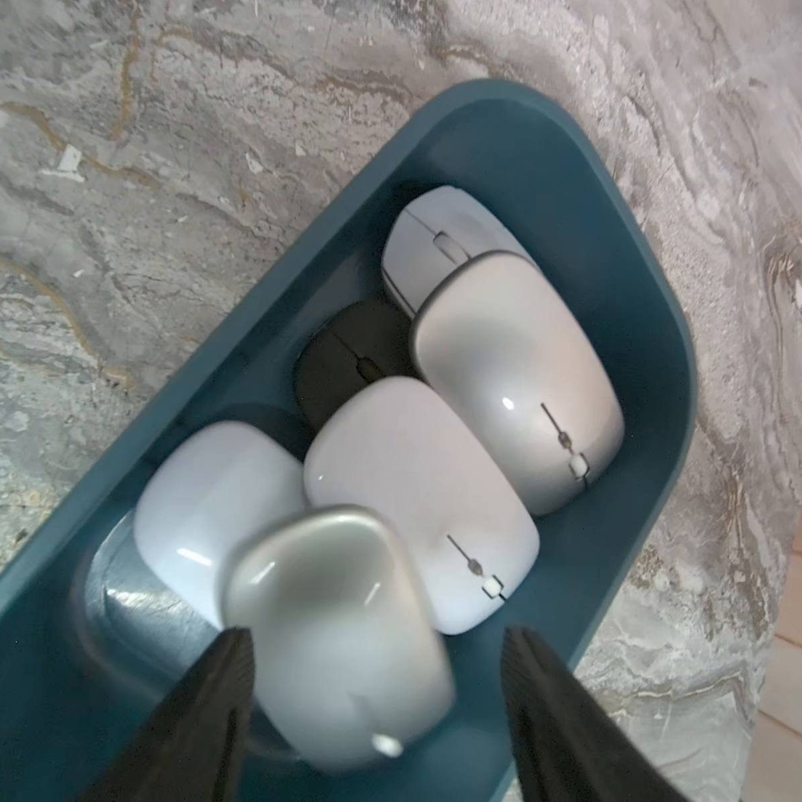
Q: From the wrist camera, does the dark teal storage box at (663, 415) show up left or right of the gripper?
A: I'd say right.
Q: Estimate how far from the lens the dark teal storage box at (663, 415) is.
A: Close to 7.7 in.
